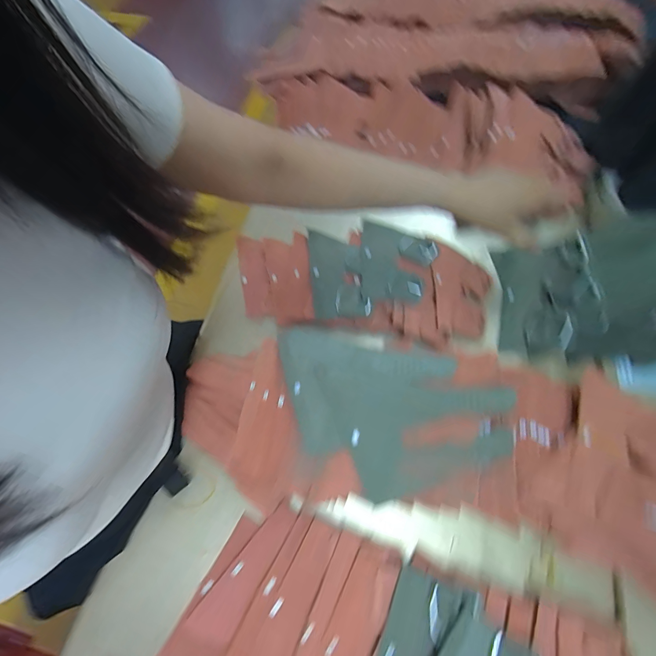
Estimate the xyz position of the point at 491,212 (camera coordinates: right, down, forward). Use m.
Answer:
(0.184, -0.130, 0.372)

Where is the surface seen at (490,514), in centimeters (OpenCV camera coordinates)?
(16.8, 19.3, 34.1)

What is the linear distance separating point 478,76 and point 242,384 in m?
0.58

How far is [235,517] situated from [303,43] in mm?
812

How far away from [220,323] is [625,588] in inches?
20.71

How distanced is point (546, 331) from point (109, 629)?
1.918ft

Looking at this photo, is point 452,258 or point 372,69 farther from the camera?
point 372,69

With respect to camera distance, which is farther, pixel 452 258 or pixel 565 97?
pixel 565 97

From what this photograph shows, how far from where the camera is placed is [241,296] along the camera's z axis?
1.615ft

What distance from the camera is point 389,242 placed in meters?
0.48

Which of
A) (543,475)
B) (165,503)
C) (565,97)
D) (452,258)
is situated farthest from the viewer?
(565,97)

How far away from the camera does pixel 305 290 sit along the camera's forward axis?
47.0cm

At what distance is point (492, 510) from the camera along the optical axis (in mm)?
340

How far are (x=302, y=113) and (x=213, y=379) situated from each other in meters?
0.47

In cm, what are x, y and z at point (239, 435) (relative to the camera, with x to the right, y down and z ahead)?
(-10.2, 12.4, 38.0)

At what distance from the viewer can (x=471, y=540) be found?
0.35 metres

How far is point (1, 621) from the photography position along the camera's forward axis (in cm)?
62.2

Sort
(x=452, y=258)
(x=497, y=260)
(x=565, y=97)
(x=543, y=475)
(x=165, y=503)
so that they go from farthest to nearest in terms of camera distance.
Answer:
1. (x=565, y=97)
2. (x=497, y=260)
3. (x=452, y=258)
4. (x=165, y=503)
5. (x=543, y=475)

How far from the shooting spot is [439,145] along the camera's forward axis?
536 millimetres

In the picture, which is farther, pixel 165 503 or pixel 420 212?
pixel 420 212

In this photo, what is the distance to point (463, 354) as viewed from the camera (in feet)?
1.34

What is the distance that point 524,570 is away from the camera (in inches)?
13.53

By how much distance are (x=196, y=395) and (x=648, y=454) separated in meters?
0.47
